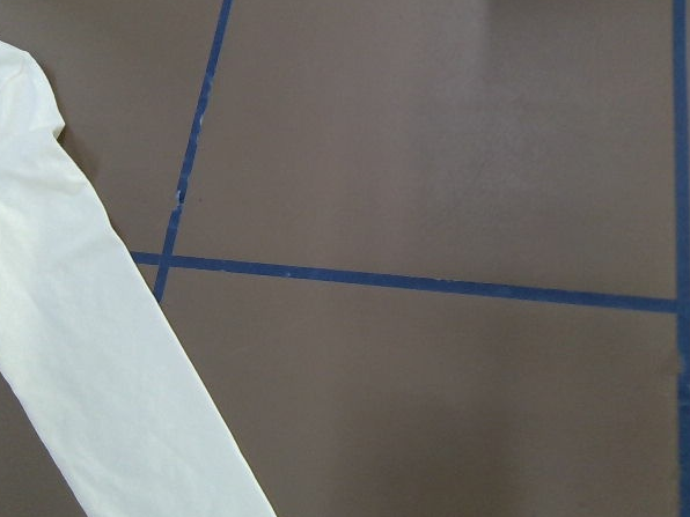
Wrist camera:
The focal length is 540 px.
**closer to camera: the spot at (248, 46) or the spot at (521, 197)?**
Going with the spot at (521, 197).

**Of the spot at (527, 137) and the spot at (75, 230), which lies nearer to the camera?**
Should be the spot at (527, 137).

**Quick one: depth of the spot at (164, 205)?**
Estimated at 47.8cm.

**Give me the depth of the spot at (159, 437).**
42.1cm or so.

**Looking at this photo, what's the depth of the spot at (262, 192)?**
The depth is 46.1cm.

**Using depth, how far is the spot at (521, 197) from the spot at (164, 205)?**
About 30.3cm, straight-line.

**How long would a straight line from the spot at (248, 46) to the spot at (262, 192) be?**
It comes to 15.1cm.

